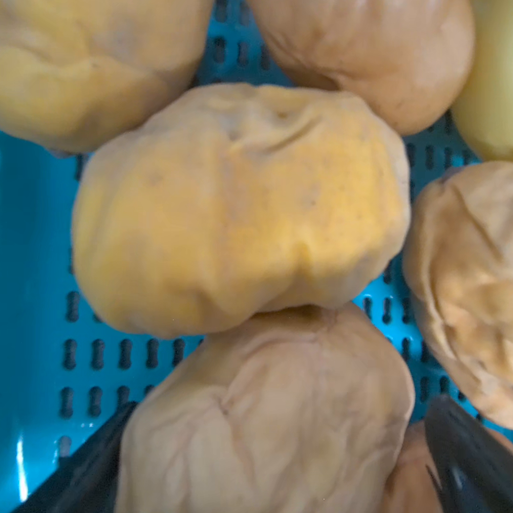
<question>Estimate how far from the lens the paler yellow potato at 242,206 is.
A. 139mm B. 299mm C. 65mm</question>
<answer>C. 65mm</answer>
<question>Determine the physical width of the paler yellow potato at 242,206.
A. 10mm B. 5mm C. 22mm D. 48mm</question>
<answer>D. 48mm</answer>
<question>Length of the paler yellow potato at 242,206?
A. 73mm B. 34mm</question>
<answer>A. 73mm</answer>
